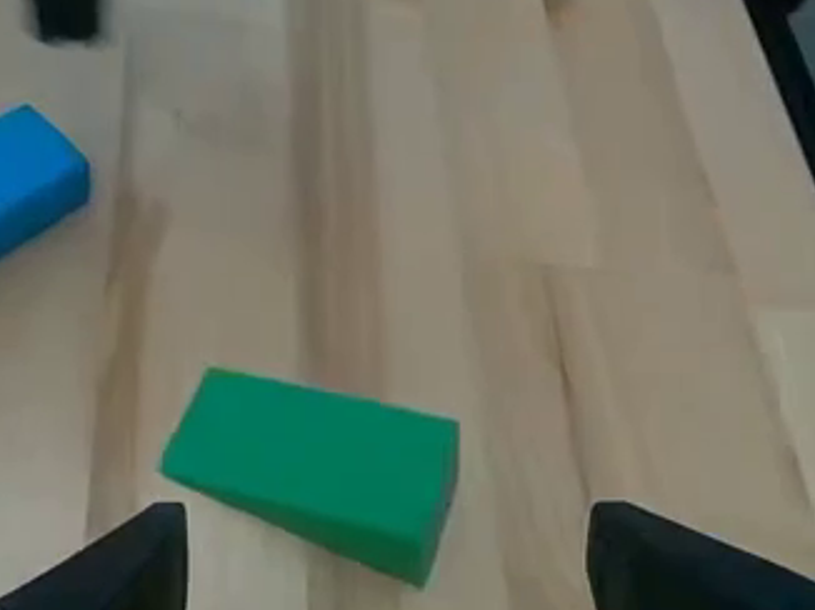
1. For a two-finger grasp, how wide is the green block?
1.3 in or so.
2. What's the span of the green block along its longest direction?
It comes to about 2.4 in.
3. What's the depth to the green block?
Its depth is about 6.9 in.
